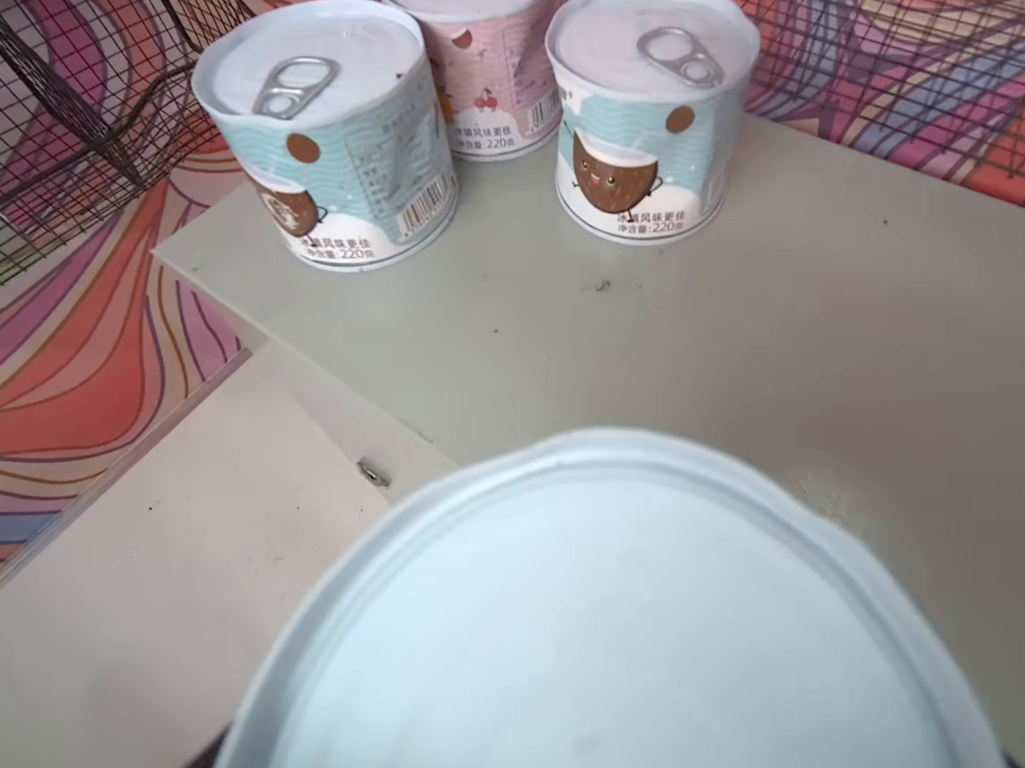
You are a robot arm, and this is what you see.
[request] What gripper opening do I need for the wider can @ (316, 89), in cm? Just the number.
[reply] 6.9
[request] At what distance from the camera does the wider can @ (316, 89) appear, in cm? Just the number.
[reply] 17.2
